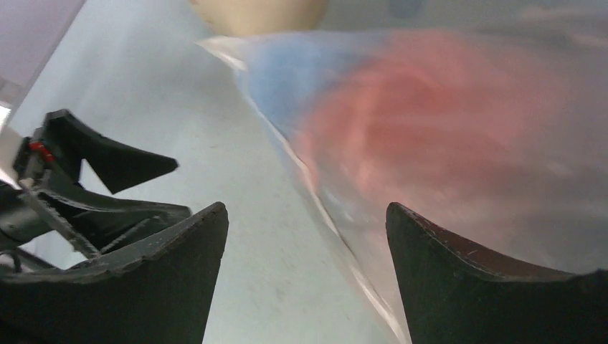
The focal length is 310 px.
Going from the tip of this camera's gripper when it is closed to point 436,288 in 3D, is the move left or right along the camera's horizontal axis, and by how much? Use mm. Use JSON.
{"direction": "right", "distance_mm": 40}

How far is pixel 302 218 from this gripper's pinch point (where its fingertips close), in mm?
292

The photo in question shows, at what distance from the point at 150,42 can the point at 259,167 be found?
313 mm

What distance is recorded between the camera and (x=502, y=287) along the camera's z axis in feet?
0.197

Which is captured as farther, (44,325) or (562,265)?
(562,265)

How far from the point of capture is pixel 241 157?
470 millimetres

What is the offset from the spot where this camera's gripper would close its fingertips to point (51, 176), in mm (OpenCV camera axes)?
(-184, -14, 74)

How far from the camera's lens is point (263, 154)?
0.467 meters

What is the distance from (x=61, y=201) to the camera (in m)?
0.227

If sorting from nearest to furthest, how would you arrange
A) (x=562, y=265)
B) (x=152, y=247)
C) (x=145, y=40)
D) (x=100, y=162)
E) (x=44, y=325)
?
(x=44, y=325) < (x=152, y=247) < (x=100, y=162) < (x=562, y=265) < (x=145, y=40)

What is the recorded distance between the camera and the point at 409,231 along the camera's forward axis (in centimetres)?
11.5

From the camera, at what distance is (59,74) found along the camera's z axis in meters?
0.552

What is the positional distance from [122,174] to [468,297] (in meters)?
0.360

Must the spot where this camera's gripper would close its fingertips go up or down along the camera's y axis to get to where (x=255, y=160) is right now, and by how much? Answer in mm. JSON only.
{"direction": "up", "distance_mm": 34}

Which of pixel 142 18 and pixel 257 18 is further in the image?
pixel 142 18

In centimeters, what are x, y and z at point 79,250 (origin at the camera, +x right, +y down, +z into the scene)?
(-18.1, 6.2, 24.4)

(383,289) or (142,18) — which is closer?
(383,289)

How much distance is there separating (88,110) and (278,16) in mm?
367

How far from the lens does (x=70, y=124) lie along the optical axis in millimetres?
290

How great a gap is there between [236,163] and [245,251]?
0.433 feet

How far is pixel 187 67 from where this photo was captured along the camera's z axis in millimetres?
520

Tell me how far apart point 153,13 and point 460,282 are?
2.158 feet

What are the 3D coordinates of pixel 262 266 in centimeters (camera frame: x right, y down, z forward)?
(-6.2, 13.2, 42.9)

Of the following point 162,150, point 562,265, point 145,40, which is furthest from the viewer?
point 145,40

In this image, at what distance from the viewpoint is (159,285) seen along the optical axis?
8.1 centimetres

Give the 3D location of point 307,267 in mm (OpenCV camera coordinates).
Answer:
(2, 130, 421)

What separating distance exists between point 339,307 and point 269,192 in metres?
0.184
